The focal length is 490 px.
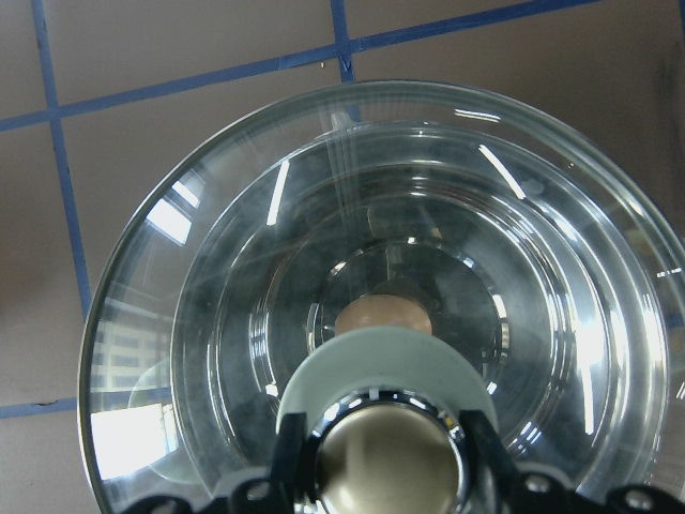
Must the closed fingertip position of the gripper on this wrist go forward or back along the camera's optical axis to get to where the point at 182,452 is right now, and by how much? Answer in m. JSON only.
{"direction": "forward", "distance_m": 0.070}

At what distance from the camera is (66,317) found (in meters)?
0.406

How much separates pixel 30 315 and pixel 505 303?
379 mm

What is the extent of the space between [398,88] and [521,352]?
0.156 m

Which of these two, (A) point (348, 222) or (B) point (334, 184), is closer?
(B) point (334, 184)

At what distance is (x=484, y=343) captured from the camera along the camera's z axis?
0.926 feet

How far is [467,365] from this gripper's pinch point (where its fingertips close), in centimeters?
3.7

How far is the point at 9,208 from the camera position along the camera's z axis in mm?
410

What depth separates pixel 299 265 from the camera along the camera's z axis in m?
0.284

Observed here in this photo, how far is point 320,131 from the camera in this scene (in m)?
0.209

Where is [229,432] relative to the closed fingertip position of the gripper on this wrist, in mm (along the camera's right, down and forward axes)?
(-71, 30, 91)

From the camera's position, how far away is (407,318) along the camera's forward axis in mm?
295

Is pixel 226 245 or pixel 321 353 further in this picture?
pixel 226 245

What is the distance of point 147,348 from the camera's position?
0.220 metres

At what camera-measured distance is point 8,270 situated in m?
0.412

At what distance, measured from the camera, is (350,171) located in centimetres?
23.6

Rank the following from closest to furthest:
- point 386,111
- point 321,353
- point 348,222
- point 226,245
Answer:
1. point 321,353
2. point 386,111
3. point 226,245
4. point 348,222

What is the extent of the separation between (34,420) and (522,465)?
0.433 meters

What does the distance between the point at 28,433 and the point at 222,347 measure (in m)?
0.280

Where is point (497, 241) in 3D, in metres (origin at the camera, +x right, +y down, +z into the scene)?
(0.076, -0.006, 0.255)

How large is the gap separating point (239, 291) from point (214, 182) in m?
0.070

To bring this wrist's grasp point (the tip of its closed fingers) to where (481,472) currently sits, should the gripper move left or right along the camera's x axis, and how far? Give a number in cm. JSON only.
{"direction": "right", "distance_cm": 2.4}

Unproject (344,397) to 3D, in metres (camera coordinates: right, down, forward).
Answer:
(-0.001, 0.042, 0.145)

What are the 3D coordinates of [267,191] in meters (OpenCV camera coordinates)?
(-0.038, -0.029, 0.231)

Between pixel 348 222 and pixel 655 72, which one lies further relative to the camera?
pixel 655 72

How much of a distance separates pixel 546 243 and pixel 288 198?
125 mm

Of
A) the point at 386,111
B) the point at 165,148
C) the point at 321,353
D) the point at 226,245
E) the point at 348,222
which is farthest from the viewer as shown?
the point at 165,148
